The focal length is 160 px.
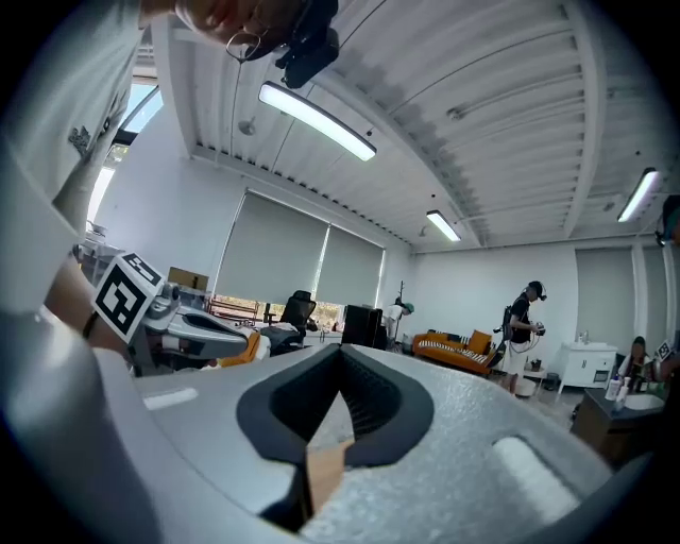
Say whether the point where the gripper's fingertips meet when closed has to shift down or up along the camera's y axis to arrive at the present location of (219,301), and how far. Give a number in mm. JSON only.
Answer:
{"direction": "down", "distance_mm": 471}

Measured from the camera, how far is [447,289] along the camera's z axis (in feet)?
11.10

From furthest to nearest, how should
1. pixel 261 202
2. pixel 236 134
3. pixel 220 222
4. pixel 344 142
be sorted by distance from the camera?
pixel 261 202
pixel 220 222
pixel 236 134
pixel 344 142

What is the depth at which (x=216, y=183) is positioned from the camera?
196.8 cm

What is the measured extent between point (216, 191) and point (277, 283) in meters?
1.79

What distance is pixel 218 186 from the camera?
1992 millimetres

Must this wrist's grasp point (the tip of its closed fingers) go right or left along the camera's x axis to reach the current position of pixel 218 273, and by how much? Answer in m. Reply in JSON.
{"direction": "left", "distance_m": 1.851}

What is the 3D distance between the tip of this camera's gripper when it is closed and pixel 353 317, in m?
2.12

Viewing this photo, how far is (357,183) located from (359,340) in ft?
7.38

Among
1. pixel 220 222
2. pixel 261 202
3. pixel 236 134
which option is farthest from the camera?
pixel 261 202

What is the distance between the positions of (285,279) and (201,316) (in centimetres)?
265.9

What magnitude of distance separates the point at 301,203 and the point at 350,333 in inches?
91.85

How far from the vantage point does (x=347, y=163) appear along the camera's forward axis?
1.89m

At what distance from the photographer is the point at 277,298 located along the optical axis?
2626 mm

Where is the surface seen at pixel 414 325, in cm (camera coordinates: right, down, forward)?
(189.0, 150.2, 376.2)

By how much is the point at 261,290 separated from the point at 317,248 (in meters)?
1.27

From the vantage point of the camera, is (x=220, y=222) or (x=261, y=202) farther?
(x=261, y=202)

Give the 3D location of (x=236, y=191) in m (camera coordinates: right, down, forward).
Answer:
(-1.663, -1.198, 2.163)

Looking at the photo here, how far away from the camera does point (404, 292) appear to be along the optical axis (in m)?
4.12

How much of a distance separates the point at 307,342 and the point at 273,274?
1.34 metres

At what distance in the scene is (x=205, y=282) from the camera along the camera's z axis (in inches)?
72.57

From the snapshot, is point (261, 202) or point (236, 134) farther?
point (261, 202)

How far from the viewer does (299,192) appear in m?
2.57

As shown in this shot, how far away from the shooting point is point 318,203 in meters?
2.77

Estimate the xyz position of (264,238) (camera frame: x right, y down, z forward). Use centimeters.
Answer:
(-129.1, -47.8, 253.1)

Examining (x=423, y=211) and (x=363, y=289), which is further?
(x=363, y=289)

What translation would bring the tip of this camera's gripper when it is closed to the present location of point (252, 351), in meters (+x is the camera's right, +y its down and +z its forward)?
(-0.883, 0.795, 1.284)
